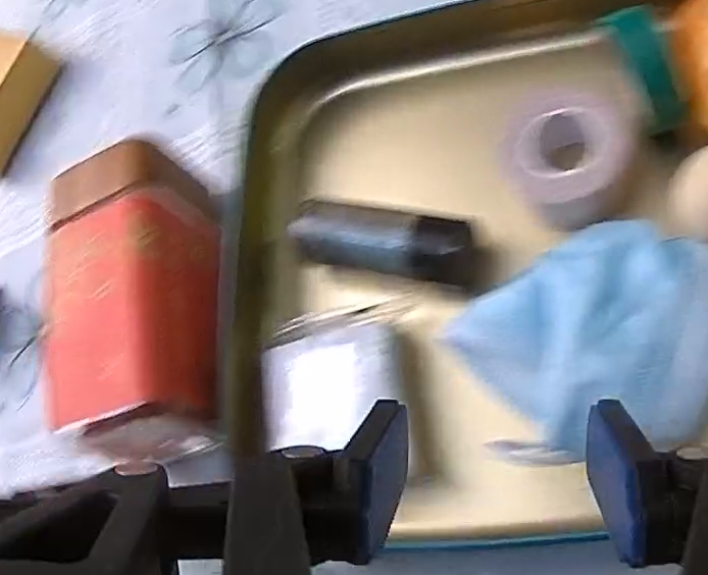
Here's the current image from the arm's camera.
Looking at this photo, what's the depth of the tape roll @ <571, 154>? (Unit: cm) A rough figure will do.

Close to 28 cm.

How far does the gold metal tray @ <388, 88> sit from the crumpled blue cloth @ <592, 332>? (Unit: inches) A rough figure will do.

Just about 6 in.

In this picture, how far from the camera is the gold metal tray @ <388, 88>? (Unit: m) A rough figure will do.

That's 0.34 m.

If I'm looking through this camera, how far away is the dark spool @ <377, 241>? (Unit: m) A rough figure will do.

I'd say 0.29 m.

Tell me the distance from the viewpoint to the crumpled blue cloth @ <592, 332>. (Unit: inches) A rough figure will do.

The crumpled blue cloth @ <592, 332> sits about 9 in away.

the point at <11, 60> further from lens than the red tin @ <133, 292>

Yes

